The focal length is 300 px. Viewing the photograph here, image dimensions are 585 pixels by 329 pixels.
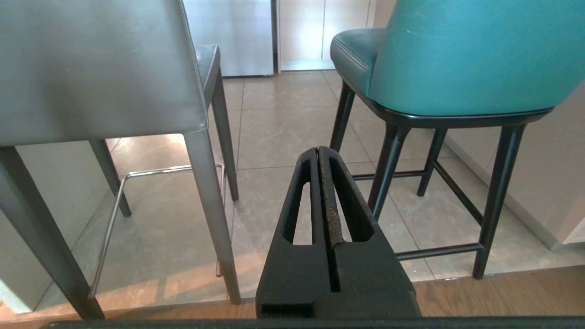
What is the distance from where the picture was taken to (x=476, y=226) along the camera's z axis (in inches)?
41.91

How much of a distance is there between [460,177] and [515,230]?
30.8 cm

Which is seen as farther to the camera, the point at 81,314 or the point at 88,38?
the point at 81,314

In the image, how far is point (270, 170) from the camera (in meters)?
1.32

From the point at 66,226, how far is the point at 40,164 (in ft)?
0.72

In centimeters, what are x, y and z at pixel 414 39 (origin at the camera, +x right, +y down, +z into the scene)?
(17.8, -19.0, 43.7)

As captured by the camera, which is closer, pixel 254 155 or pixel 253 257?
pixel 253 257

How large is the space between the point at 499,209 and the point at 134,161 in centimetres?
140.9

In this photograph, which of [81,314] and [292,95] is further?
[292,95]

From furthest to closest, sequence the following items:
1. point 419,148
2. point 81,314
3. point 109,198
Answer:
point 419,148 > point 109,198 > point 81,314

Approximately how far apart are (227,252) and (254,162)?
0.72 meters

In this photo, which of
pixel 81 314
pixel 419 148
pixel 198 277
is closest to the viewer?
pixel 81 314

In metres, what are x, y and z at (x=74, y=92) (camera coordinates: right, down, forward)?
(-0.329, -0.111, 0.434)

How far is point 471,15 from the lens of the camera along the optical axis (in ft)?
1.30

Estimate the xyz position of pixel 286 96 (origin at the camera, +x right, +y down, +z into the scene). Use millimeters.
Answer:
(-55, -468, 1982)

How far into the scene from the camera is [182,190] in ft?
3.96

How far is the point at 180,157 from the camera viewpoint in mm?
1373

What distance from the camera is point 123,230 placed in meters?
1.03

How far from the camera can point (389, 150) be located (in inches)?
24.27

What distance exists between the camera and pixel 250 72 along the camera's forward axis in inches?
87.75

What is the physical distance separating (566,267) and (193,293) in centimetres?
116.1

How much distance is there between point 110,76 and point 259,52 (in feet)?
6.05

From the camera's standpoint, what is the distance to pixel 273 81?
7.200ft
